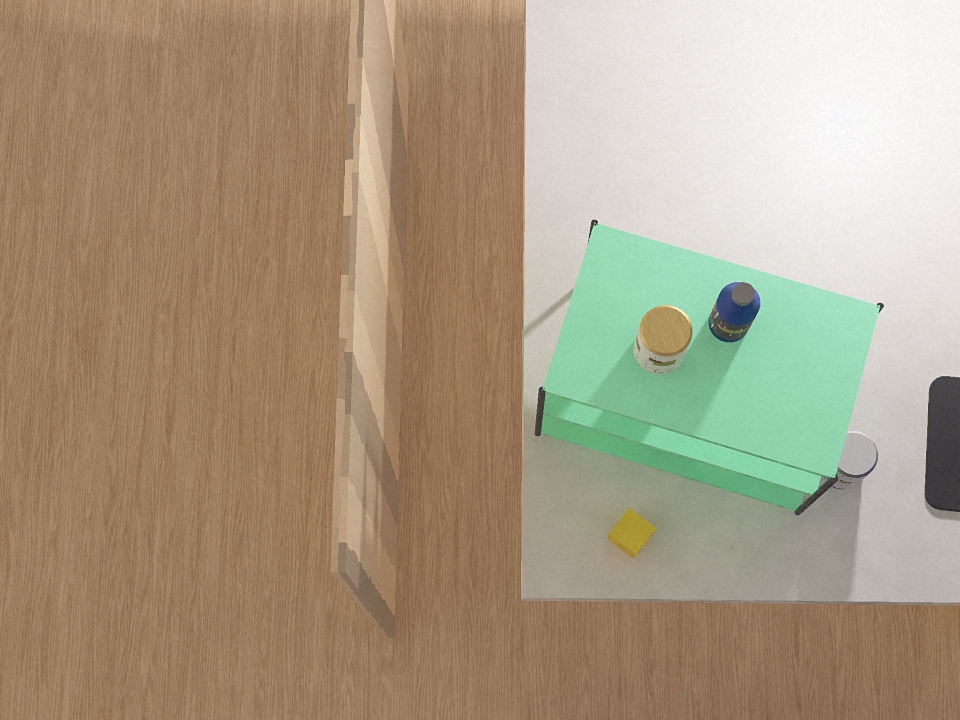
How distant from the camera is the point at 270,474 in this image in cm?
327.3

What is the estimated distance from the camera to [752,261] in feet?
8.873

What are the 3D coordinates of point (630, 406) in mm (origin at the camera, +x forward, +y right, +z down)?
(2338, 216, 67)

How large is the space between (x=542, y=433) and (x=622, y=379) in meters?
0.310

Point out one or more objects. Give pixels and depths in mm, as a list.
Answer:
- can (662, 339): 2249 mm
- block (631, 533): 2540 mm

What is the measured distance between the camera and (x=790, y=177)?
2.741m

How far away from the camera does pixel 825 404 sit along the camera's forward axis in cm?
233.5

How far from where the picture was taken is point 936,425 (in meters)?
2.621

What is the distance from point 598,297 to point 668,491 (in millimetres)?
400

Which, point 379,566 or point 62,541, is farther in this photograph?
point 62,541

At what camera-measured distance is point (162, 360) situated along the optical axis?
3.336 meters

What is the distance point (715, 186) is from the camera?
2739mm

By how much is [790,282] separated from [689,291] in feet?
0.487

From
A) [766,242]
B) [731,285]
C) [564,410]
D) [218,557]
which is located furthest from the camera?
[218,557]

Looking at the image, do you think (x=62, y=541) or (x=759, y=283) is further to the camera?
(x=62, y=541)

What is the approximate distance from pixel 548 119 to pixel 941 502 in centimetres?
90.5

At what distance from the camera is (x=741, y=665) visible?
3166 millimetres

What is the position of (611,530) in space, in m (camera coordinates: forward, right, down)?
(2.542, 0.205, 0.266)
